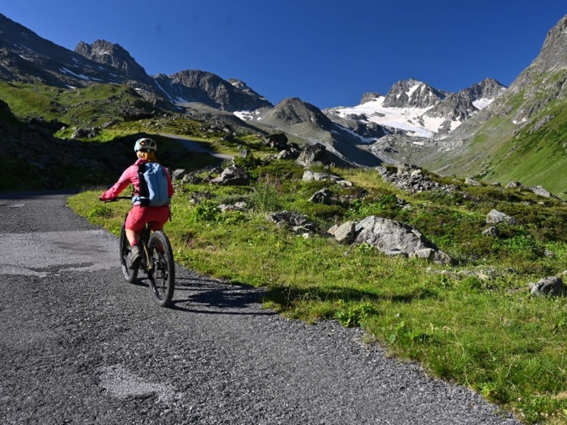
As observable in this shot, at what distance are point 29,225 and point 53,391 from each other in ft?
46.8

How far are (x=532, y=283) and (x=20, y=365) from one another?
10.6 meters

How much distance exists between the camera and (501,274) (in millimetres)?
11453

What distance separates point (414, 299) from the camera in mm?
8573

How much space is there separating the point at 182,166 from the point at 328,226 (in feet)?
127

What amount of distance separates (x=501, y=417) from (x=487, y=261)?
463 inches

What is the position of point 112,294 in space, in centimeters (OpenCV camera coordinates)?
(-367, 176, 916)

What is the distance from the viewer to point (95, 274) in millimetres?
10634

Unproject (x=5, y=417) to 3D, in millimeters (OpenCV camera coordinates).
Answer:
(-3043, 2250, 4707)

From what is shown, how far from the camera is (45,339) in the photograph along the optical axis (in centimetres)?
674

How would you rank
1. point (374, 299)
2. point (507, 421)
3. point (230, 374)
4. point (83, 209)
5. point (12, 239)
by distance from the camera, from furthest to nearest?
point (83, 209), point (12, 239), point (374, 299), point (230, 374), point (507, 421)

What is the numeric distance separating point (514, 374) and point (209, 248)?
9.62 meters

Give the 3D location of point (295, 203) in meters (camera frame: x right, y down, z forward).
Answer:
(0.68, -0.47, 21.97)

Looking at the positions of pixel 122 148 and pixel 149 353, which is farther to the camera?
pixel 122 148

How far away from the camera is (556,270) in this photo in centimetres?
1392

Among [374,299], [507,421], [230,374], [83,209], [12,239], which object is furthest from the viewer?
[83,209]

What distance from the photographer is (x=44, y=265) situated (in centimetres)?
1128

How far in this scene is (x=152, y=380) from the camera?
5.51 metres

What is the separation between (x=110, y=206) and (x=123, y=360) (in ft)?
53.7

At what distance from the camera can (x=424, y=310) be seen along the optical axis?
25.0 feet

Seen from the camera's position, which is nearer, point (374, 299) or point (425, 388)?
point (425, 388)

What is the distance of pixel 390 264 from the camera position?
39.2ft

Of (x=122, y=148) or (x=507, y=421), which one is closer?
(x=507, y=421)
